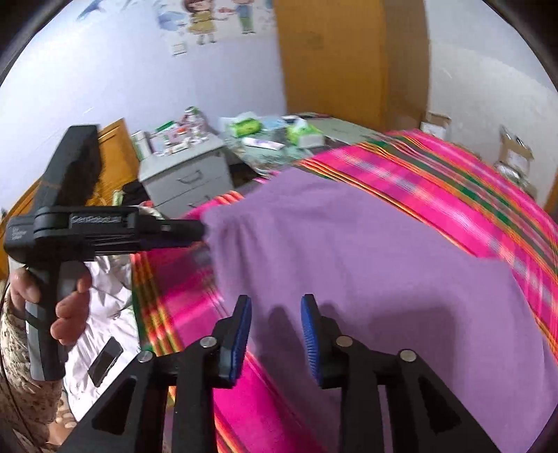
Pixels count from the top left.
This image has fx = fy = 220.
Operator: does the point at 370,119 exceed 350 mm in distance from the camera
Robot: Yes
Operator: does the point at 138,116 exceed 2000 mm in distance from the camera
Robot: No
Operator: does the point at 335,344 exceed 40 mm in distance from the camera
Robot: Yes
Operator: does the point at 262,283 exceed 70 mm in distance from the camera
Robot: Yes
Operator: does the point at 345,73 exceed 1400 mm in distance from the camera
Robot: No
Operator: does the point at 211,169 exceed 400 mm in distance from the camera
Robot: Yes
